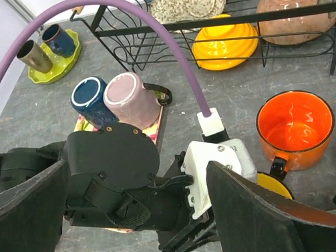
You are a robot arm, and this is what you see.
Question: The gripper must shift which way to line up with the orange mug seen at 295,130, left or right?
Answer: Right.

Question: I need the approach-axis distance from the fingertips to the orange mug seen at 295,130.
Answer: 6.7 inches.

